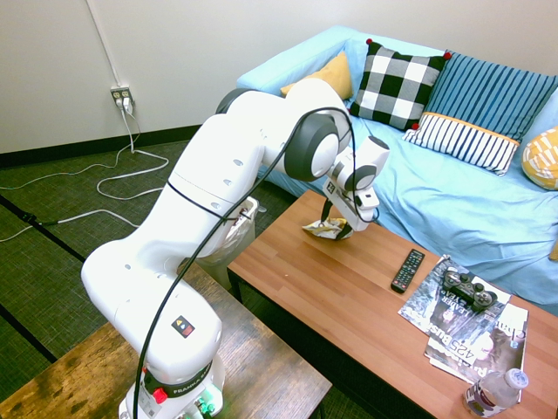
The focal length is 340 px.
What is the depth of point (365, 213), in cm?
96.2
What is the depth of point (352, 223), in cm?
100.4
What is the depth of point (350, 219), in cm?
101.3
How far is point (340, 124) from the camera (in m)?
0.59
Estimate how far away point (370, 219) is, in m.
0.98
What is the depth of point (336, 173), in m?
0.87
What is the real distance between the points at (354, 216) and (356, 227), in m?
0.03
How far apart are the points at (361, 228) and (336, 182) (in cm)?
18.4
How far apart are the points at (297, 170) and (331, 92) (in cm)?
16.8
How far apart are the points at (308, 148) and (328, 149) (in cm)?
3.1
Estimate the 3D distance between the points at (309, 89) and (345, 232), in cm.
58.3
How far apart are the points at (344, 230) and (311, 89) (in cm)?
57.0
